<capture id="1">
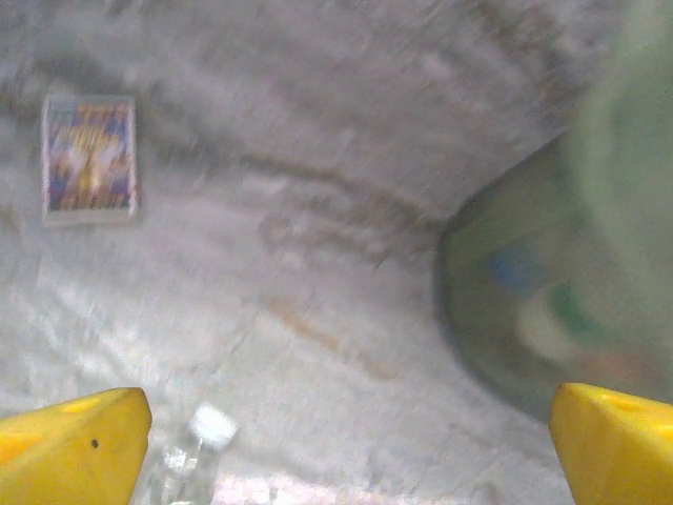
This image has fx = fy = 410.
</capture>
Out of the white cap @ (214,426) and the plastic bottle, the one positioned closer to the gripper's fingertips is the white cap.
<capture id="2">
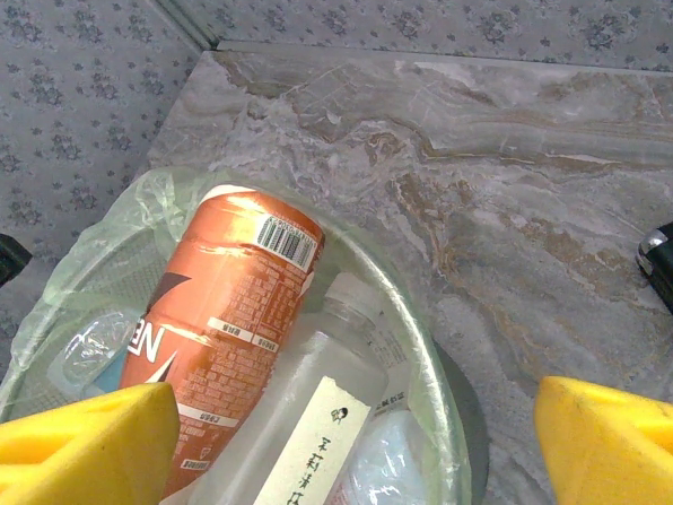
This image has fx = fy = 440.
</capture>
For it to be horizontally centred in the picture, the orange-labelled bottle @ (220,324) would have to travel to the right.
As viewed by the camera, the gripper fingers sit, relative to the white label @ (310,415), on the right.
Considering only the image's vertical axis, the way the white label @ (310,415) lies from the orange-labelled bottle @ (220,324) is down.
